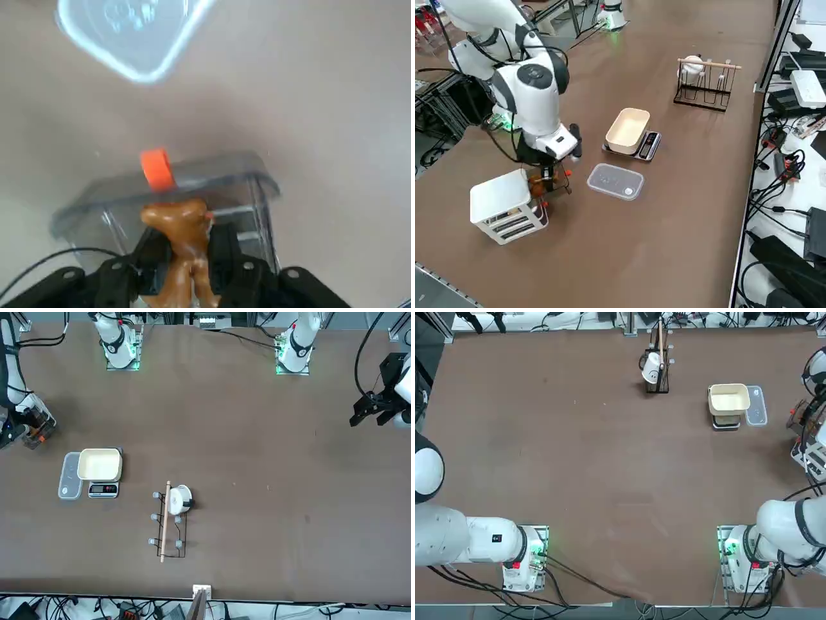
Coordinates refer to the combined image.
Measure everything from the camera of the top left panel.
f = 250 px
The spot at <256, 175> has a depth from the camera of 11.1 in.
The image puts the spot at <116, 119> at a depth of 10.4 in.
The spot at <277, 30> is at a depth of 8.9 in.
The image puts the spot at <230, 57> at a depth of 9.3 in.
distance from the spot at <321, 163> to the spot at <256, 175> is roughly 2.8 in
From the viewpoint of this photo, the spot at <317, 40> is 9.0 in away.
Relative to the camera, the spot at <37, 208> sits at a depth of 12.2 in.
